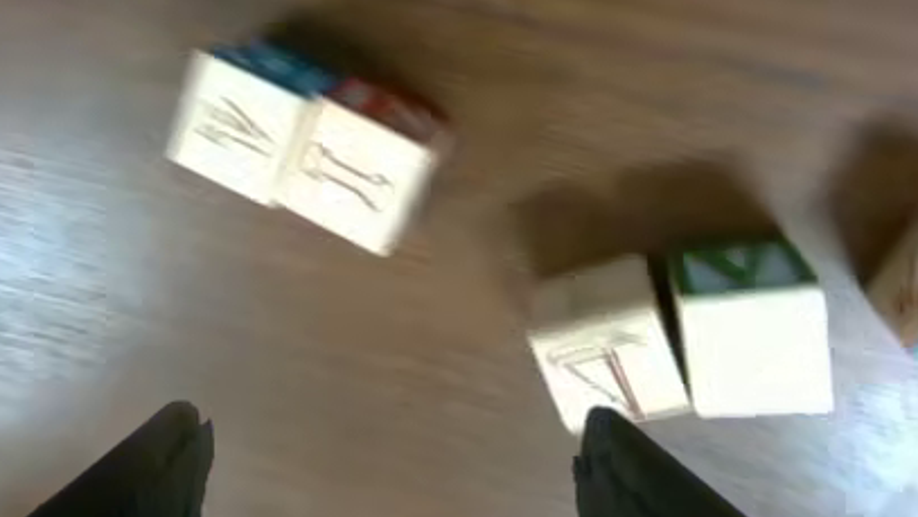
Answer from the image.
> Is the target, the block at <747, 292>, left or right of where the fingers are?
right
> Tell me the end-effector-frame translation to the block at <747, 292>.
right 80 millimetres, down 20 millimetres and forward 66 millimetres
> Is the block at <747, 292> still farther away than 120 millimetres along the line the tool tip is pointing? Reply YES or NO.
NO
